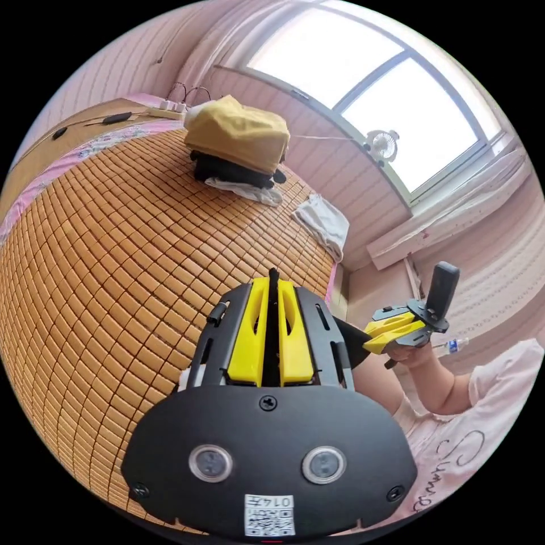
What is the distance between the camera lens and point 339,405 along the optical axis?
44 millimetres

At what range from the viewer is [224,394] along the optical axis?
4.8 cm

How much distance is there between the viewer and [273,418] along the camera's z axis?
4.2 cm

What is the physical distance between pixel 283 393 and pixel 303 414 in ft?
0.035

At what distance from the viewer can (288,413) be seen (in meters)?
0.043

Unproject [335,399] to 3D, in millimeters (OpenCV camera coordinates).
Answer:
(23, 45, 46)

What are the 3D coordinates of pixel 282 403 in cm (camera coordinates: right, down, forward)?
(0.3, 4.4, 4.6)

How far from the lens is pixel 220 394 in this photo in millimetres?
48

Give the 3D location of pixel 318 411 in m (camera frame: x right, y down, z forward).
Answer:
(0.016, 0.047, 0.043)

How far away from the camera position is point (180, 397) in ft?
0.146

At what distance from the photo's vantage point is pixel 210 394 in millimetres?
47

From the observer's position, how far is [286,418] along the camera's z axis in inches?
1.63

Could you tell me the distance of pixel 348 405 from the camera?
44 mm
